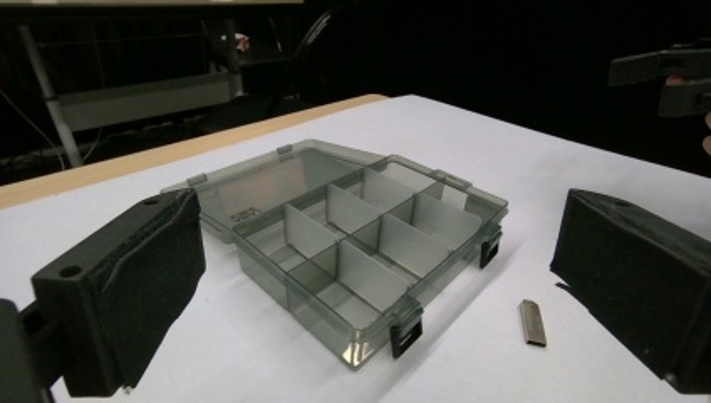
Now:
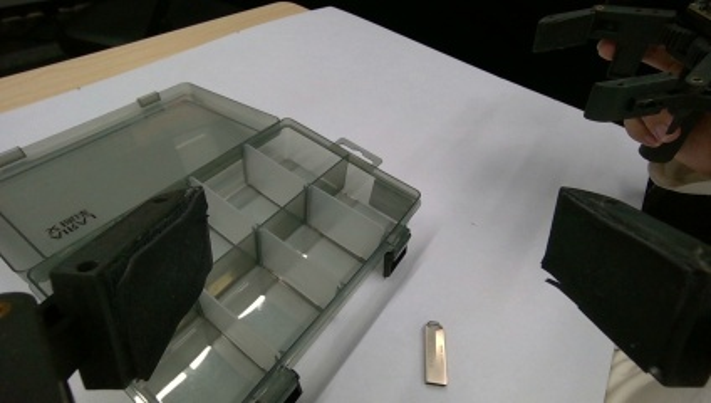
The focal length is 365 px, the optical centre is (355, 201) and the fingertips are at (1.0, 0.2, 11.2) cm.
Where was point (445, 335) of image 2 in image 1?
[541, 310]
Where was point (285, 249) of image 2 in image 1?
[407, 228]
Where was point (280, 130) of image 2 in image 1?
[387, 164]
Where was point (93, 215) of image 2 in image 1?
[258, 210]
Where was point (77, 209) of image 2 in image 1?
[247, 206]
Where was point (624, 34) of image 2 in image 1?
[690, 69]
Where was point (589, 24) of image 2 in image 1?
[656, 63]
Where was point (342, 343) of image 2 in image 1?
[449, 310]
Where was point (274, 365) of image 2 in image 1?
[405, 292]
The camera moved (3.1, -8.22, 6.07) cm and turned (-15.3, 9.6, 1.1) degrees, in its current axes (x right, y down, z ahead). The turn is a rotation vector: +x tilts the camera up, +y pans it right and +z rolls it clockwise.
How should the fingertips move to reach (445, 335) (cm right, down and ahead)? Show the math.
Same point in image 1: (541, 310)
Lens distortion: small
Corrected for the turn = (541, 310) rotated by (15.3, -9.6, -1.1) degrees = (465, 203)
Parallax in y = 203 − 335 = -132 px
Pixels from centre = 203 − 201 = 2 px
Depth = (focal length × move down − pixels from centre × move ahead) / parallax = (365 × (-8.22) − 2 × 6.07) / (-132) = (-3000.3 − 12.14) / (-132) = -3012.44 / (-132) = 22.8 cm
Right of the camera = (x − centre x) × depth / focal length = (445 − 355) × 22.8 / 365 = 5.6 cm
Down from the camera = (y − centre y) × depth / focal length = (335 − 201) × 22.8 / 365 = 8.4 cm
Offset = (right, down, depth) − fingertips = (5.6, 8.4, 22.8) − (1.0, 0.2, 11.2) = (4.6, 8.2, 11.6) cm
Is that point where the fingertips would close? no
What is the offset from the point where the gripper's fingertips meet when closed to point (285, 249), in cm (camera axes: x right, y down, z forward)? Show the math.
Same point in image 1: (407, 228)
Lens distortion: small
Corrected for the turn = (407, 228) rotated by (15.3, -9.6, -1.1) degrees = (345, 129)
Parallax in y = 129 − 249 = -120 px
Pixels from centre = 129 − 201 = -72 px
Depth = (focal length × move down − pixels from centre × move ahead) / parallax = (365 × (-8.22) − (-72) × 6.07) / (-120) = (-3000.3 − (-437.04)) / (-120) = -2563.26 / (-120) = 21.4 cm
Right of the camera = (x − centre x) × depth / focal length = (285 − 355) × 21.4 / 365 = -4.1 cm
Down from the camera = (y − centre y) × depth / focal length = (249 − 201) × 21.4 / 365 = 2.8 cm
Offset = (right, down, depth) − fingertips = (-4.1, 2.8, 21.4) − (1.0, 0.2, 11.2) = (-5.1, 2.6, 10.2) cm
Is that point where the fingertips would close? no
